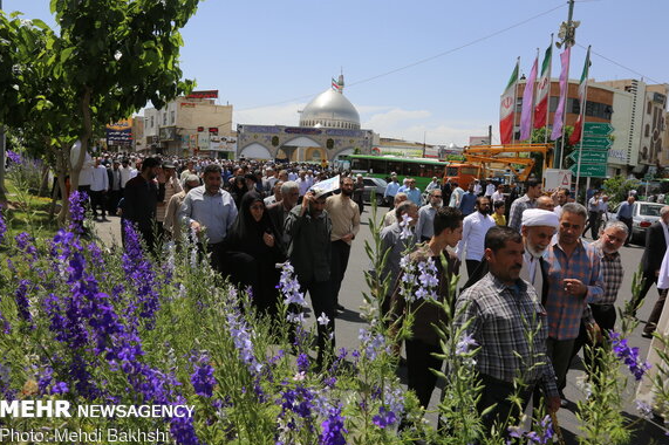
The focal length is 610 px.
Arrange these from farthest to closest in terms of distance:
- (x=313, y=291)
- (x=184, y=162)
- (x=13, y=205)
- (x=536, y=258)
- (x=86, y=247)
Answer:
1. (x=184, y=162)
2. (x=13, y=205)
3. (x=313, y=291)
4. (x=536, y=258)
5. (x=86, y=247)

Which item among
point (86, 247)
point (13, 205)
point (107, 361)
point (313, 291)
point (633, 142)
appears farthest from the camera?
point (633, 142)

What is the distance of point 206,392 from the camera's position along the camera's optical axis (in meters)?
2.20

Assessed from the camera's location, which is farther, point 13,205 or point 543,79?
point 543,79

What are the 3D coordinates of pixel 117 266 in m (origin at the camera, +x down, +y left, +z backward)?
(0.31, 1.54, -4.33)

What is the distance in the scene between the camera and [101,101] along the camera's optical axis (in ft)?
23.0

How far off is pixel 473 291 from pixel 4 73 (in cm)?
620

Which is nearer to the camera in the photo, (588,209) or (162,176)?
(162,176)

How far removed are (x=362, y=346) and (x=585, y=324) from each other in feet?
9.51

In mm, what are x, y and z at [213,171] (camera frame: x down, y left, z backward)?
(-575, 1362, -6897)

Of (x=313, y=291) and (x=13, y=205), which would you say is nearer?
(x=313, y=291)

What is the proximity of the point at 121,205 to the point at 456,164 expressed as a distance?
35.8 m

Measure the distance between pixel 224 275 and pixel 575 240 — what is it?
12.4 ft

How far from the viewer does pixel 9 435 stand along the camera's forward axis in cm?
205

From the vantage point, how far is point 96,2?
5.78 m

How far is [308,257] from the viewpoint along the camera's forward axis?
5.99m

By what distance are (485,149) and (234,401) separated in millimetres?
34210

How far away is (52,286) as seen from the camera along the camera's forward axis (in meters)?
3.56

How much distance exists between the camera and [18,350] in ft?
10.4

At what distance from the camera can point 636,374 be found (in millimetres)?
2427

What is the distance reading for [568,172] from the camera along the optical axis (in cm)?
1884

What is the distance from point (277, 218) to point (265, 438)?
18.1ft

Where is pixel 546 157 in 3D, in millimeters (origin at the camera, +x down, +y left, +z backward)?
(-3117, -10170, -29185)
